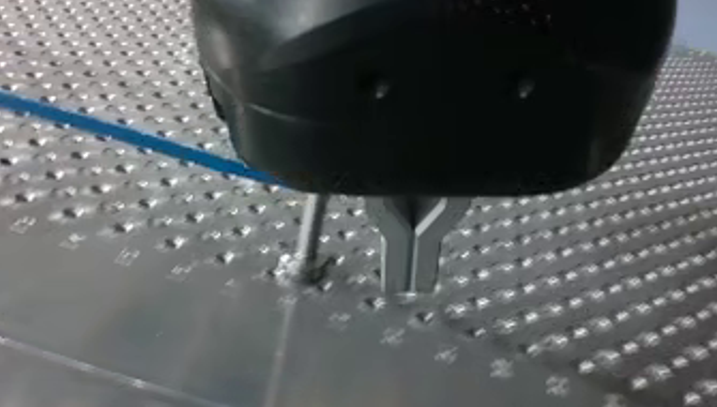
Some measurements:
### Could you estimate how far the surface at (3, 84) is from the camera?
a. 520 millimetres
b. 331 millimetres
b

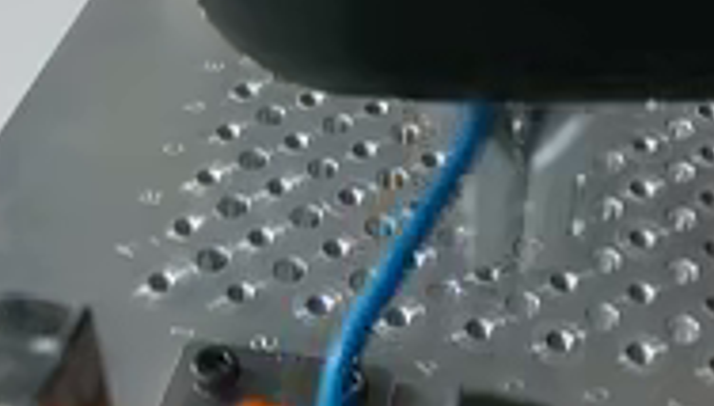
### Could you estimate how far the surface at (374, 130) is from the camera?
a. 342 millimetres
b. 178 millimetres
a

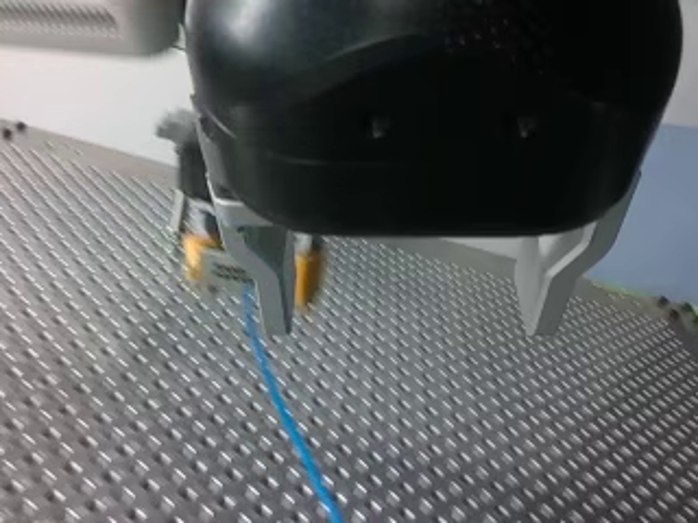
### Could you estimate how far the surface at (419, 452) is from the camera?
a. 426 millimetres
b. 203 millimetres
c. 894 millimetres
a

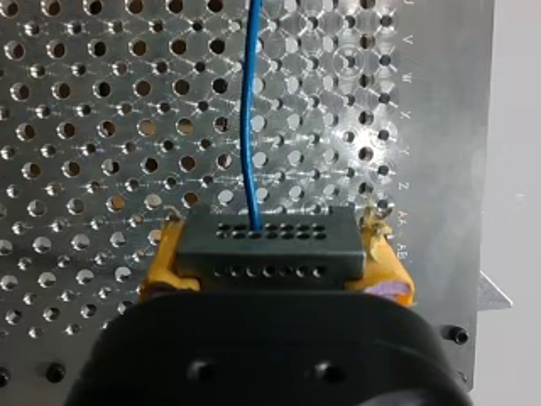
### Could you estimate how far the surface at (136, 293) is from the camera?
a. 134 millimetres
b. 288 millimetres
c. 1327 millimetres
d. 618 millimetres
b

